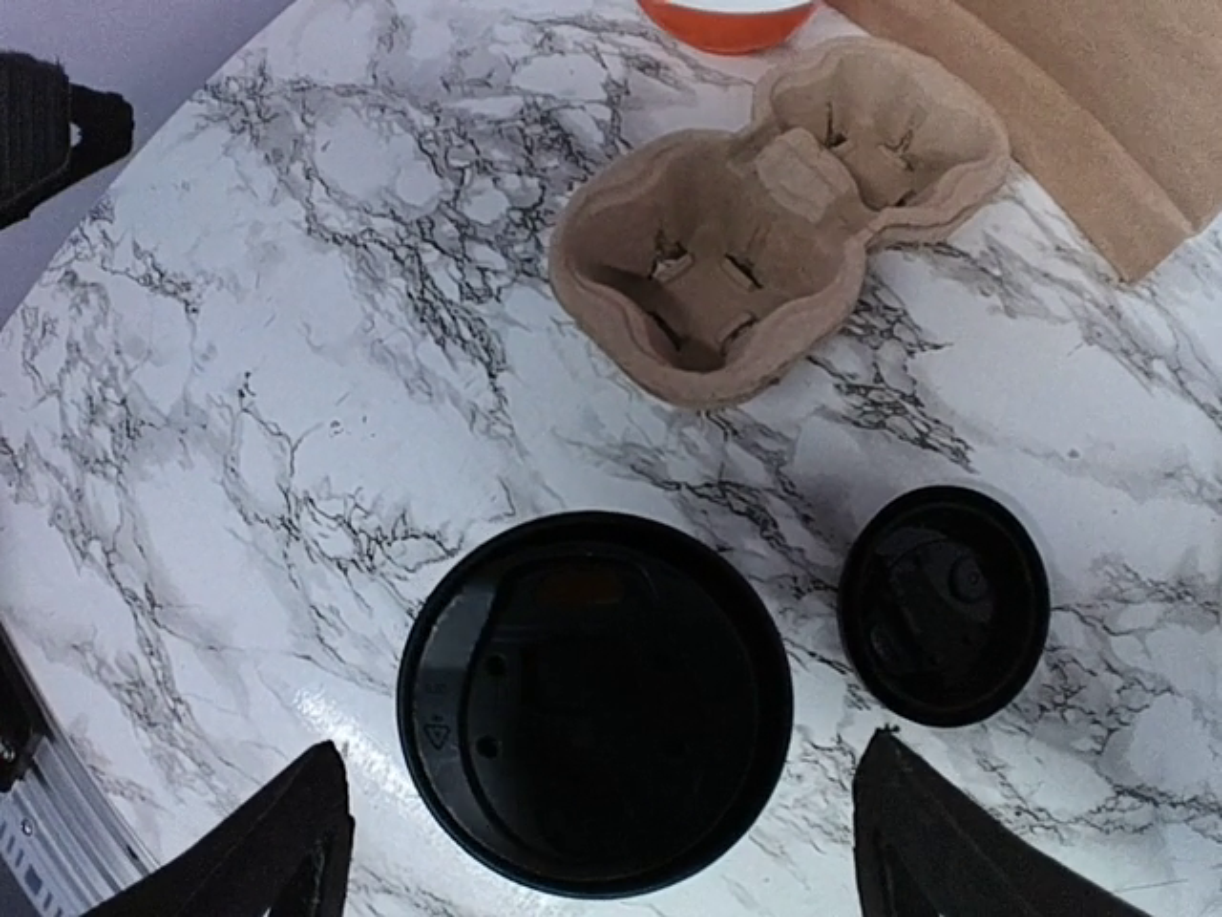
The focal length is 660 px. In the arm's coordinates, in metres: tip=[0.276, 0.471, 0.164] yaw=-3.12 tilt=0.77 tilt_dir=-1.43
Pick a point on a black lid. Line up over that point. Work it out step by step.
Black lid: at (596, 696)
Going straight down, the gripper lands at: (617, 759)
Offset right in the picture ~ -0.004 m
Offset up in the picture ~ 0.013 m
Picture right, in the arm's axes = (cos(yaw), sin(yaw)) = (cos(-3.12), sin(-3.12)) = (-1.000, -0.022)
Picture up, in the arm's axes = (-sin(yaw), cos(yaw)) = (0.022, -1.000)
Move = offset right * picture right + offset up * picture up = -0.004 * (-1.000, -0.022) + 0.013 * (0.022, -1.000) = (0.004, -0.013) m
Target = tip + move = (0.276, 0.471) + (0.004, -0.013) = (0.280, 0.458) m
Distance to move = sqrt(0.004**2 + (-0.013)**2) = 0.014 m
Already lined up (within 0.02 m)? 0.014 < 0.02, so yes
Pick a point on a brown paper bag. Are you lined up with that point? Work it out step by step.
Brown paper bag: at (1104, 86)
Going straight down, the gripper lands at: (617, 759)
Offset right in the picture ~ 0.224 m
Offset up in the picture ~ 0.238 m
Picture right, in the arm's axes = (cos(yaw), sin(yaw)) = (cos(-3.12), sin(-3.12)) = (-1.000, -0.022)
Picture up, in the arm's axes = (-sin(yaw), cos(yaw)) = (0.022, -1.000)
Move = offset right * picture right + offset up * picture up = 0.224 * (-1.000, -0.022) + 0.238 * (0.022, -1.000) = (-0.219, -0.243) m
Target = tip + move = (0.276, 0.471) + (-0.219, -0.243) = (0.057, 0.228) m
Distance to move = sqrt((-0.219)**2 + (-0.243)**2) = 0.327 m
Lined up (within 0.02 m)? 0.327 >= 0.02, so no
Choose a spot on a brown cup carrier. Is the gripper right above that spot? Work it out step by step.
Brown cup carrier: at (711, 256)
Going straight down, the gripper lands at: (617, 759)
Offset right in the picture ~ 0.035 m
Offset up in the picture ~ 0.183 m
Picture right, in the arm's axes = (cos(yaw), sin(yaw)) = (cos(-3.12), sin(-3.12)) = (-1.000, -0.022)
Picture up, in the arm's axes = (-sin(yaw), cos(yaw)) = (0.022, -1.000)
Move = offset right * picture right + offset up * picture up = 0.035 * (-1.000, -0.022) + 0.183 * (0.022, -1.000) = (-0.031, -0.184) m
Target = tip + move = (0.276, 0.471) + (-0.031, -0.184) = (0.245, 0.287) m
Distance to move = sqrt((-0.031)**2 + (-0.184)**2) = 0.187 m
Lined up (within 0.02 m)? 0.187 >= 0.02, so no
